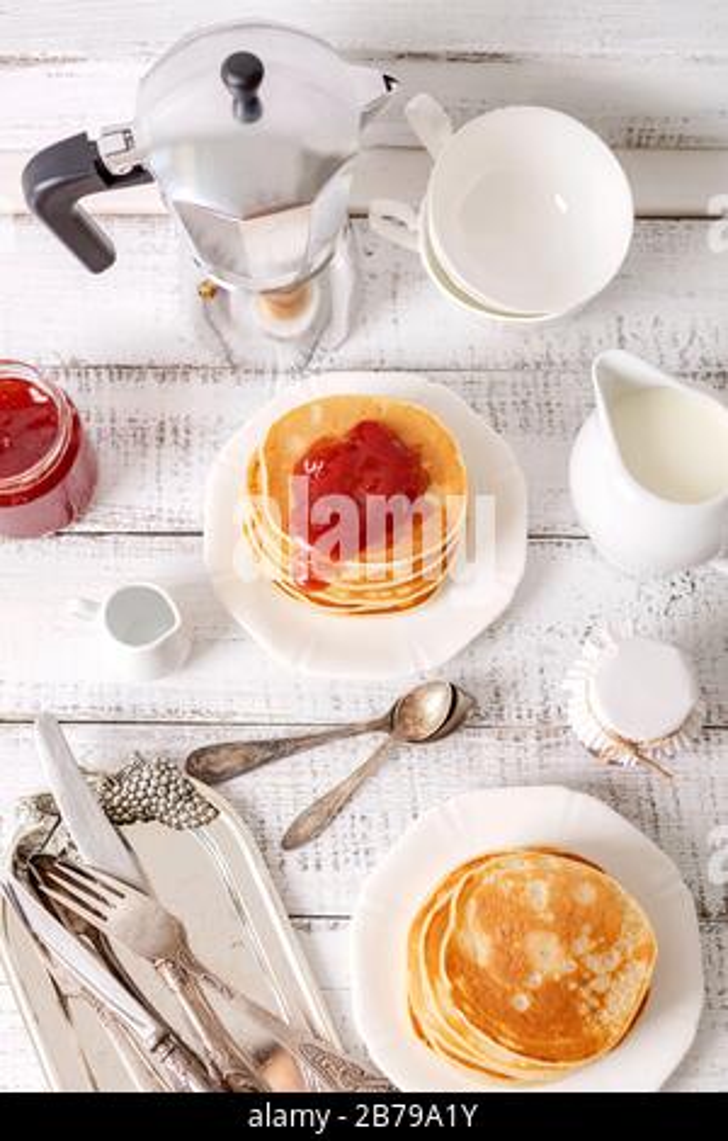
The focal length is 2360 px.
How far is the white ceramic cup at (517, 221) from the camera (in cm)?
145.4
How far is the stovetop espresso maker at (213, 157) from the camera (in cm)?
127.9
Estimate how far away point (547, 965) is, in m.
1.342
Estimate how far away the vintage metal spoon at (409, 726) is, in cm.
141.0
